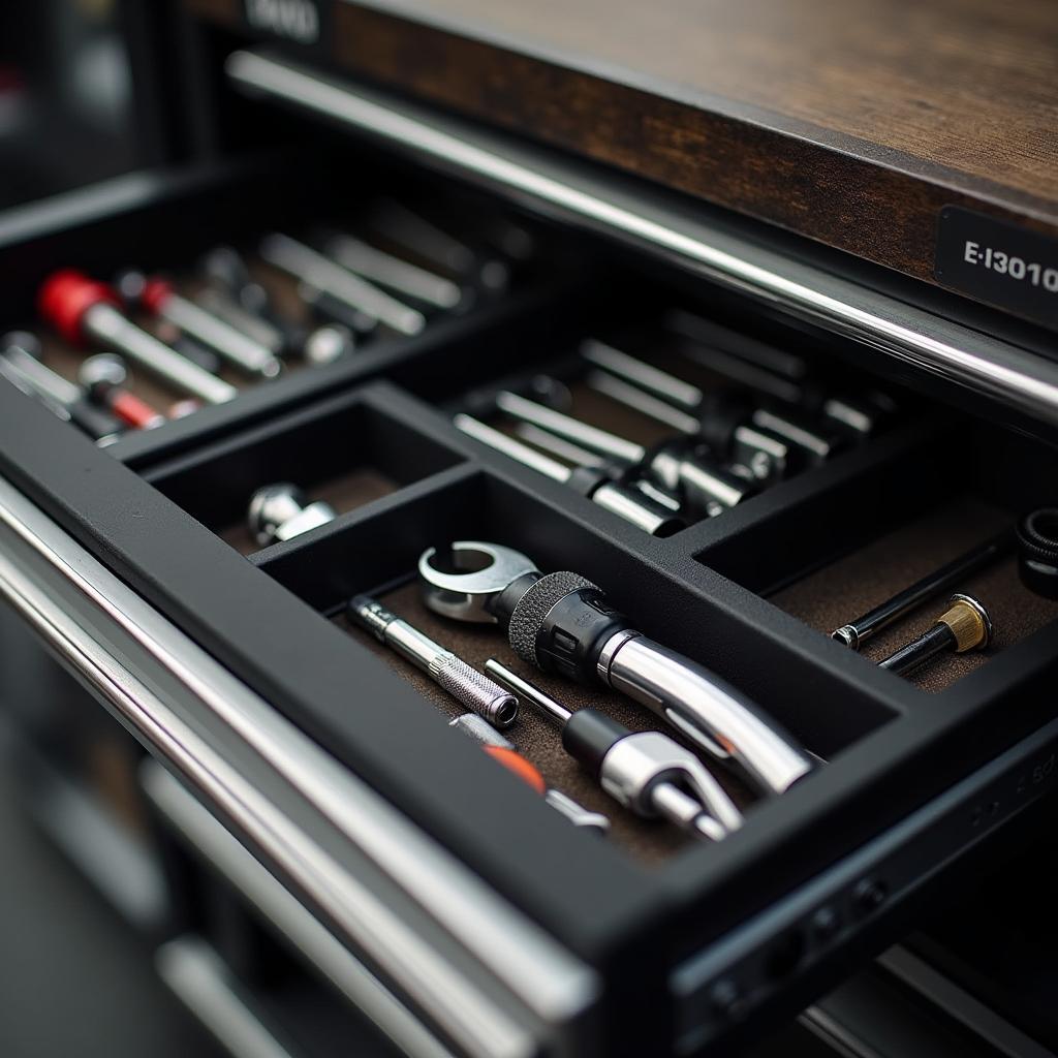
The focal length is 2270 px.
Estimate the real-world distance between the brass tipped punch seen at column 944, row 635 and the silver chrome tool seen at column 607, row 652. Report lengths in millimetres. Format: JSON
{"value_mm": 150}

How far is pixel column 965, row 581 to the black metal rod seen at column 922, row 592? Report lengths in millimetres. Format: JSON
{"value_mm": 31}

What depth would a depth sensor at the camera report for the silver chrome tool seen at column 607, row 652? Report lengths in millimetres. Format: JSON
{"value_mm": 933}

